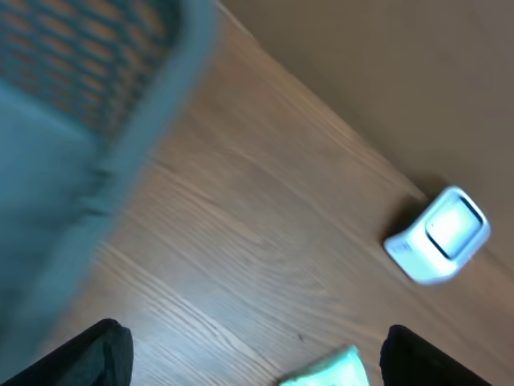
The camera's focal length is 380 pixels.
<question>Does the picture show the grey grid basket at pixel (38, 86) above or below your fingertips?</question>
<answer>Above</answer>
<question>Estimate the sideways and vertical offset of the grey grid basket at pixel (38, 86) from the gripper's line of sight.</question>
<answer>Left: 22.2 centimetres; up: 1.7 centimetres</answer>
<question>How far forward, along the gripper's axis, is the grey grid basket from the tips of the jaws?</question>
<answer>32.9 centimetres</answer>
